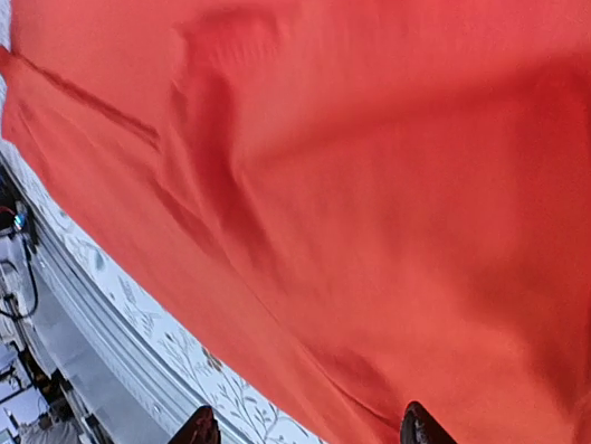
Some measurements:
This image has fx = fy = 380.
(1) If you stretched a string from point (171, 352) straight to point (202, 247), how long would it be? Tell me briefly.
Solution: Best guess: 0.128 metres.
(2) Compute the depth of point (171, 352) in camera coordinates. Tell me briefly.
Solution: The depth is 0.269 metres.
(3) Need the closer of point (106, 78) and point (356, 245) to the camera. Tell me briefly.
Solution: Point (356, 245) is in front.
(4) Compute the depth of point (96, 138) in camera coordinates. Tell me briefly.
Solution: Roughly 0.224 metres from the viewpoint.
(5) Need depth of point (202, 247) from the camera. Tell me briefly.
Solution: Close to 0.187 metres.
